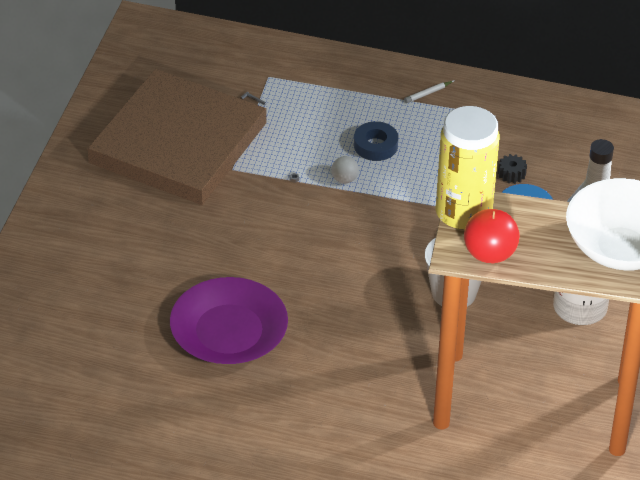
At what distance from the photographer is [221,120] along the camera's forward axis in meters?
3.45

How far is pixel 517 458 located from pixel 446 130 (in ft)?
1.60

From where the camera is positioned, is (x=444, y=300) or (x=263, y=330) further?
(x=263, y=330)

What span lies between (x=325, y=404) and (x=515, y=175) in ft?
1.67

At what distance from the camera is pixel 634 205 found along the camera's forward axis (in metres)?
2.92

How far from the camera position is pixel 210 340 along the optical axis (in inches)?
125.18

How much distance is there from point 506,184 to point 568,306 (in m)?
0.28

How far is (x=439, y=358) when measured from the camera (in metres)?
2.99

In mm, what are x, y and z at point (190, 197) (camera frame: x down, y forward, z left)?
(-61, 3366, 187)

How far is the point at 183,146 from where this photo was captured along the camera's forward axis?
340.8 cm

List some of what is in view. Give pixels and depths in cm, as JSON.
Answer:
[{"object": "pen", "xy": [427, 91], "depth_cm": 353.4}, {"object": "gear", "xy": [512, 169], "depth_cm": 340.0}]

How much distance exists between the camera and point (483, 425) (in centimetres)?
308.6

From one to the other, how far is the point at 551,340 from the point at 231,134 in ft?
1.91

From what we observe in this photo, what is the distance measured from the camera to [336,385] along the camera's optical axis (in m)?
3.13

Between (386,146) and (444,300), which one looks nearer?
(444,300)

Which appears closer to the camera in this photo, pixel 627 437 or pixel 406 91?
pixel 627 437

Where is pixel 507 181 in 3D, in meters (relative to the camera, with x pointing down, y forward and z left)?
(-0.086, 3.411, -0.274)

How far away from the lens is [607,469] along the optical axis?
3.04m
